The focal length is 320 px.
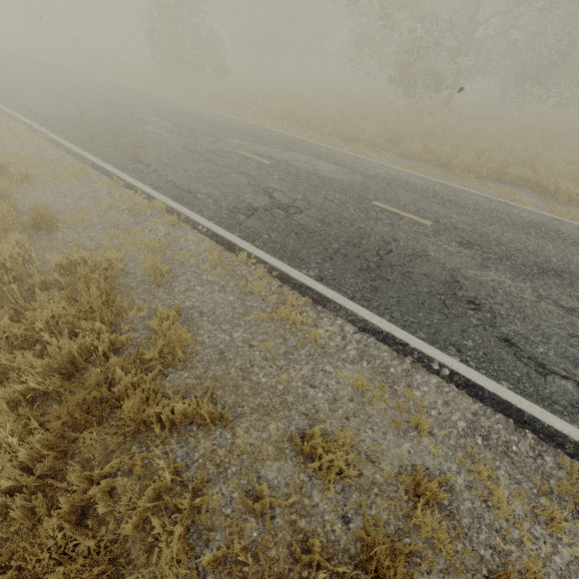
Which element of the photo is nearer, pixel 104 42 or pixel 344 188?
pixel 344 188

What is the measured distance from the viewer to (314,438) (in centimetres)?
327

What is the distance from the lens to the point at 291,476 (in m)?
3.14

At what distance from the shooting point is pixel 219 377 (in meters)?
3.95

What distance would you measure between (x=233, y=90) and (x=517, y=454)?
67.4 ft

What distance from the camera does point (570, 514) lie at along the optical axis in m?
3.12

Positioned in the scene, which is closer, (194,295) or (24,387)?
(24,387)

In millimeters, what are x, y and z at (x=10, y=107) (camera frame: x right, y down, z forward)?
(-10769, -7005, 12307)

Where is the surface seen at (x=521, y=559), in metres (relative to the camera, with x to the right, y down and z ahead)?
(2.02, 2.36, 2.79)

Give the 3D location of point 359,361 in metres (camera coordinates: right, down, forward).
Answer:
(0.94, 0.97, 4.34)

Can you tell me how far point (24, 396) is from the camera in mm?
3527

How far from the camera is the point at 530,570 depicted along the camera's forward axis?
2694 millimetres

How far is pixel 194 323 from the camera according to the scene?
15.2 feet

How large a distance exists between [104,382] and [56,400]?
0.51m

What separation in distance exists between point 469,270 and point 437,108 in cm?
2070

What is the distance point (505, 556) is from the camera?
9.18ft

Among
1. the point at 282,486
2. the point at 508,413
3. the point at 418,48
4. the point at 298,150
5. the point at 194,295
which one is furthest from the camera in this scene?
the point at 418,48

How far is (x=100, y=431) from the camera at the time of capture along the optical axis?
11.0 ft

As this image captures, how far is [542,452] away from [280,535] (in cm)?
300

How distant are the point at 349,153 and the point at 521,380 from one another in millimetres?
9641

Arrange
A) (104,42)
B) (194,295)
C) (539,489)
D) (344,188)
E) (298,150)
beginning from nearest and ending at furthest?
(539,489) → (194,295) → (344,188) → (298,150) → (104,42)

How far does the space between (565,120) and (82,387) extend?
97.3 ft

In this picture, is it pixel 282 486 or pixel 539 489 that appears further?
pixel 539 489
